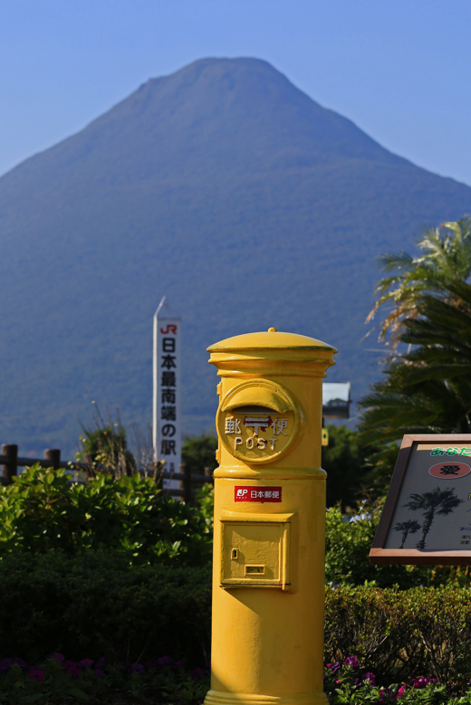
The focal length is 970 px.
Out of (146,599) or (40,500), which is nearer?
(146,599)

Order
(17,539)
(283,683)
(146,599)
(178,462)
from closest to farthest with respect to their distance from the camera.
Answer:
(283,683)
(146,599)
(17,539)
(178,462)

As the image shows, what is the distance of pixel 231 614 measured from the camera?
478 centimetres

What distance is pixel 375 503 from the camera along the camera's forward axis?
357 inches

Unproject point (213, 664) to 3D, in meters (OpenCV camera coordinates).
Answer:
(-0.11, 1.58, 4.87)

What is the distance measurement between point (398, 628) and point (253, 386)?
192cm

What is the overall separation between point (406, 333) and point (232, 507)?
4839 mm

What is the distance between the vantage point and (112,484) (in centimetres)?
736

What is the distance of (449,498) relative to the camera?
189 inches

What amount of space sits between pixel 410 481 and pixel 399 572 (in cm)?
286

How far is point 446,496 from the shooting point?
4.81 metres

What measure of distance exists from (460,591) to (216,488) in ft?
6.81

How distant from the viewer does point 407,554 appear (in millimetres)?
4575

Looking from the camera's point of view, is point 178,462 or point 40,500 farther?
point 178,462

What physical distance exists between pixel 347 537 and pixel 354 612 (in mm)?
1718

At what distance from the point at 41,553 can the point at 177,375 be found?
42.4 ft

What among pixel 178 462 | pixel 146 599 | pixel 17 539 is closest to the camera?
pixel 146 599

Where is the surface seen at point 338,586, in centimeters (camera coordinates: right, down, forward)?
(66, 151, 623)

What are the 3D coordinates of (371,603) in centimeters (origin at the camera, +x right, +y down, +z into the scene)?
(82, 151, 580)

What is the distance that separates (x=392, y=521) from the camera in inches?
188

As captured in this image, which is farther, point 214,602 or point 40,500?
point 40,500

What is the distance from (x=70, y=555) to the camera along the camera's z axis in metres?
6.84

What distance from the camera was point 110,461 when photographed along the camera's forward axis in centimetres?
1094
